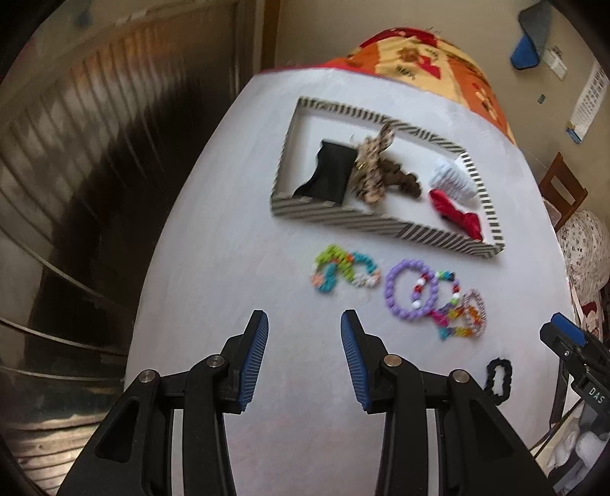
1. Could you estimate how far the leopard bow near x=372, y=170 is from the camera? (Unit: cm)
26.1 cm
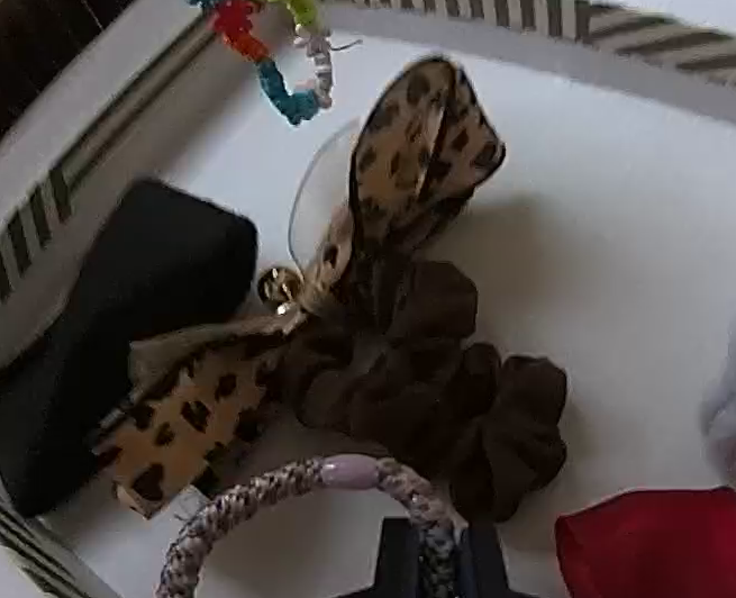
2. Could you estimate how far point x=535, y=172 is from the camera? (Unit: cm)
20.9 cm
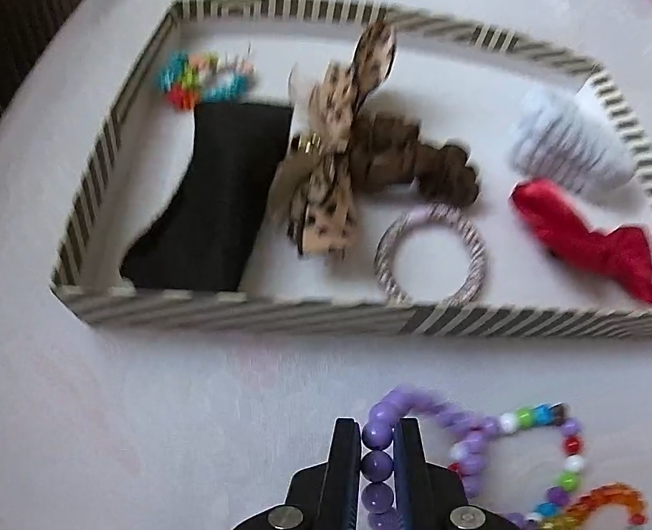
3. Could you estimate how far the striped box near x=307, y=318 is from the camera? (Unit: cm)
17.0 cm
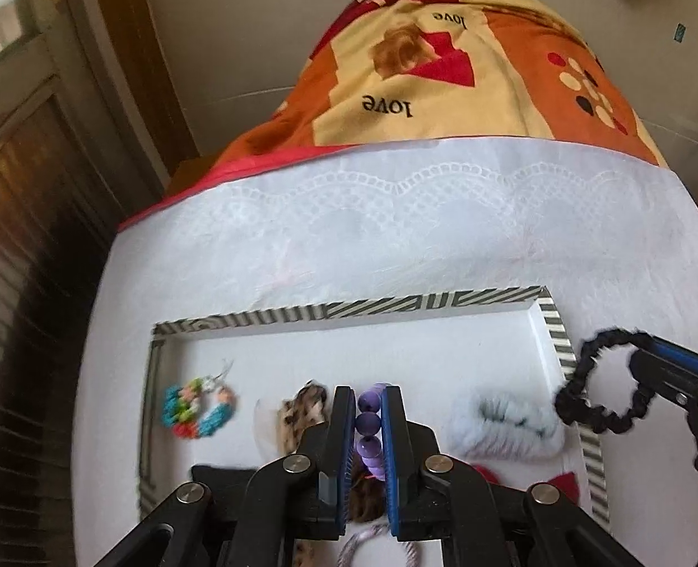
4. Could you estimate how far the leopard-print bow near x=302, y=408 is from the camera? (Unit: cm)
19.8 cm
